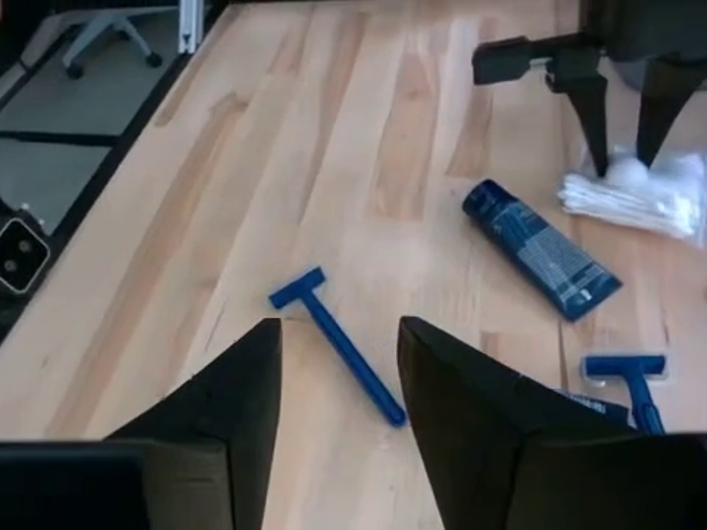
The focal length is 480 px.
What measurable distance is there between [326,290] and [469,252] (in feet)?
0.327

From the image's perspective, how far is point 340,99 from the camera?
0.445m

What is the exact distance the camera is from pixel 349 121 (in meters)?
0.425

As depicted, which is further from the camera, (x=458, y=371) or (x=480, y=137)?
(x=480, y=137)

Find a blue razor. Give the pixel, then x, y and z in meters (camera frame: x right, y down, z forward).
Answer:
[345, 348], at (-0.005, 0.049, 0.283)

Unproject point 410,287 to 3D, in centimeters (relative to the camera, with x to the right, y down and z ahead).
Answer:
(3.6, 1.5, 31.9)

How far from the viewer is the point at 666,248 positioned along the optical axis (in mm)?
324

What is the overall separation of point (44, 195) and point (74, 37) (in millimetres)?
1201

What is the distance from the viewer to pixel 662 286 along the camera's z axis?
30.8 cm

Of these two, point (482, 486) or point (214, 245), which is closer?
point (482, 486)

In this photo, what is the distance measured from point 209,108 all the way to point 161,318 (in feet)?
0.774

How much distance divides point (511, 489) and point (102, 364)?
0.989 feet

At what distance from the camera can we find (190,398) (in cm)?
6.8

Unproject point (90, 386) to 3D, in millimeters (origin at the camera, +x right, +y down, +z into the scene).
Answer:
(-168, 78, 290)

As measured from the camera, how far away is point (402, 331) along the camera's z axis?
103 mm

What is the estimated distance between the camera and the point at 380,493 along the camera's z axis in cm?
24.7

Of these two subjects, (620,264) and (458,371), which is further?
(620,264)

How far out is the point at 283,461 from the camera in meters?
0.258
